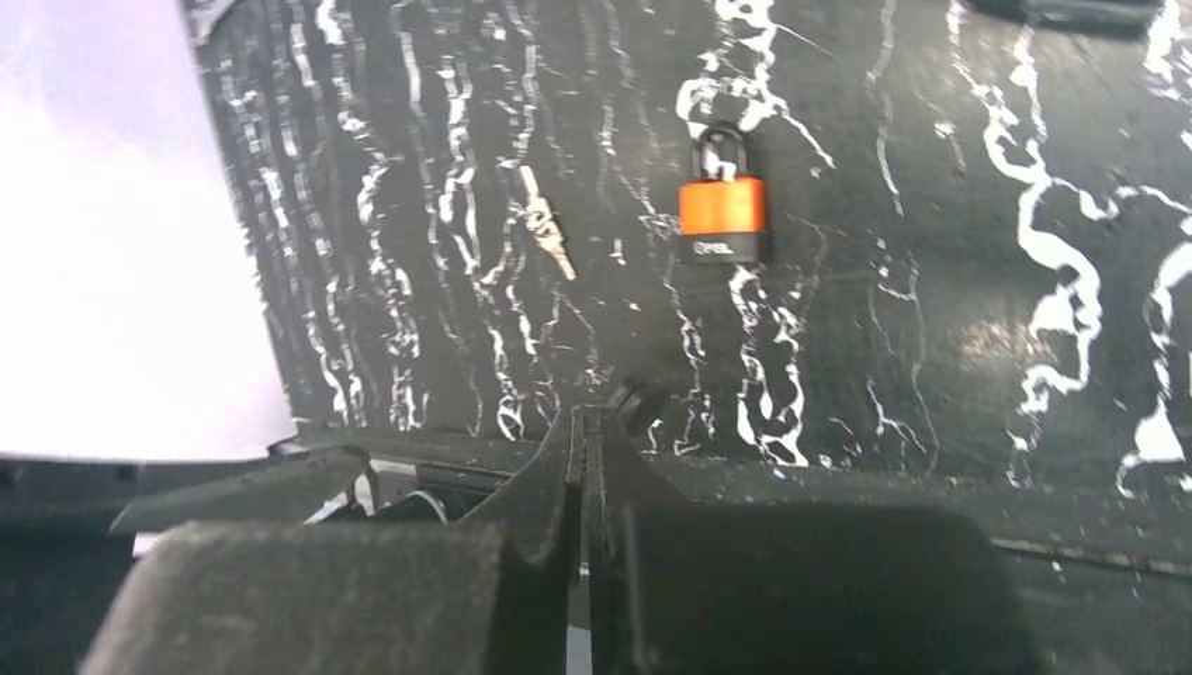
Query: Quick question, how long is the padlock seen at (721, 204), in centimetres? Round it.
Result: Approx. 7 cm.
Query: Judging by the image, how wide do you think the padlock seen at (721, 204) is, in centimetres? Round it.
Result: Approx. 4 cm.
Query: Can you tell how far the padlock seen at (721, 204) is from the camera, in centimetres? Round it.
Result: Approx. 31 cm.
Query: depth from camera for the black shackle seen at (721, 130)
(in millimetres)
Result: Approx. 317 mm.
